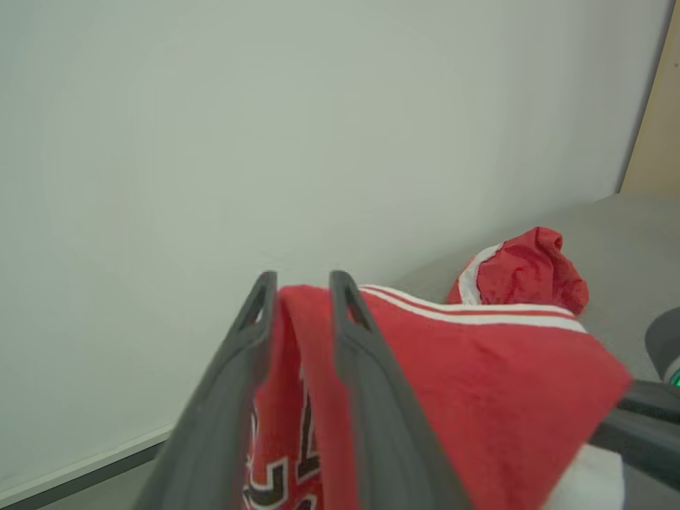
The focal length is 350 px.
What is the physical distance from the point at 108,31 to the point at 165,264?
32.4 cm

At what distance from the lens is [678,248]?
73.4 cm

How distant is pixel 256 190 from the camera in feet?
1.907

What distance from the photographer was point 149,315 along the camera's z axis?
1.772 ft

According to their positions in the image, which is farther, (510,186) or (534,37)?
(510,186)

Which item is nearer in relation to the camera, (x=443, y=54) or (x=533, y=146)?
(x=443, y=54)

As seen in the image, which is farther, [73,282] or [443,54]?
[443,54]

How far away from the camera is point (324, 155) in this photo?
2.085 feet

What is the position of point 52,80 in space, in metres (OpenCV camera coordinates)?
(-0.348, -0.215, 0.377)

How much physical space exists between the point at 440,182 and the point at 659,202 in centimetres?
67.2

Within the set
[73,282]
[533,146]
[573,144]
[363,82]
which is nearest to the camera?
[73,282]

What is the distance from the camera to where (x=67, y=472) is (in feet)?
1.737

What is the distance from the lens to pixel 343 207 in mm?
702

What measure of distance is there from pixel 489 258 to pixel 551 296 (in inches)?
3.88

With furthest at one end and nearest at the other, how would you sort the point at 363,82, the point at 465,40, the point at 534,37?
the point at 534,37 > the point at 465,40 > the point at 363,82

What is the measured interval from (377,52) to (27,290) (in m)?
0.678

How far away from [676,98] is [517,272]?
1187mm

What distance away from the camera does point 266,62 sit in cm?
52.2

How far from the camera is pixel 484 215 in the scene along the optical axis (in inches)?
38.95

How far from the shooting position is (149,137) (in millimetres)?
461

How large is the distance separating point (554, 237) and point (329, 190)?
37.2cm

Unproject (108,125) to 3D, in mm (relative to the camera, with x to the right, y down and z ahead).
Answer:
(-307, -175, 427)

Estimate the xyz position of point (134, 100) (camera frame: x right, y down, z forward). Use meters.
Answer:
(-0.275, -0.209, 0.436)
